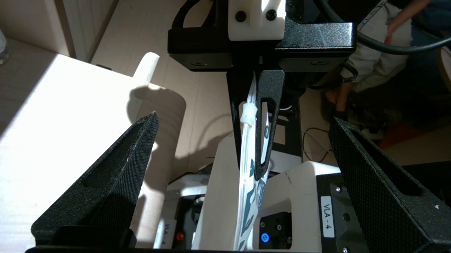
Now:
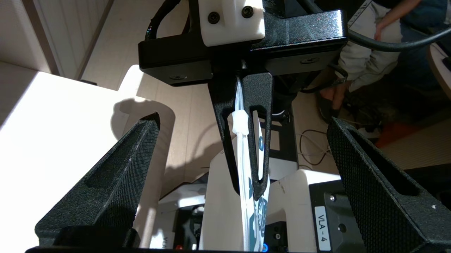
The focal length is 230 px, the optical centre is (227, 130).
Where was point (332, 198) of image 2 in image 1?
[337, 189]
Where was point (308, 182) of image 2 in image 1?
[315, 172]
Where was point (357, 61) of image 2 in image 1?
[366, 63]
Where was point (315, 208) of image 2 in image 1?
[321, 197]
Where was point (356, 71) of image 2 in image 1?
[363, 72]
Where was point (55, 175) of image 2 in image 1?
[72, 154]
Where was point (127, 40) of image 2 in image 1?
[137, 28]
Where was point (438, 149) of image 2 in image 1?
[441, 154]
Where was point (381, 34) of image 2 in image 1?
[391, 36]
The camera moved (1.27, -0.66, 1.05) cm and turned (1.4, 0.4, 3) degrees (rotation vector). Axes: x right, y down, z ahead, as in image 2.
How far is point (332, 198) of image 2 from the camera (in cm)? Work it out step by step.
Match in image 1: (337, 189)
Lens distortion: small
Without the rotation = (337, 189) rotated by (-1.4, -0.4, -3) degrees = (339, 189)
Disparity in y = 189 - 198 = -9 px, too small to triangulate
Depth by eye ≈ 23.8 cm
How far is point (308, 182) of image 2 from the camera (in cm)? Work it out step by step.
Match in image 1: (315, 172)
Lens distortion: small
Without the rotation = (315, 172) rotated by (-1.4, -0.4, -3) degrees = (316, 173)
Disparity in y = 173 - 182 = -9 px, too small to triangulate
Depth by eye ≈ 25.2 cm
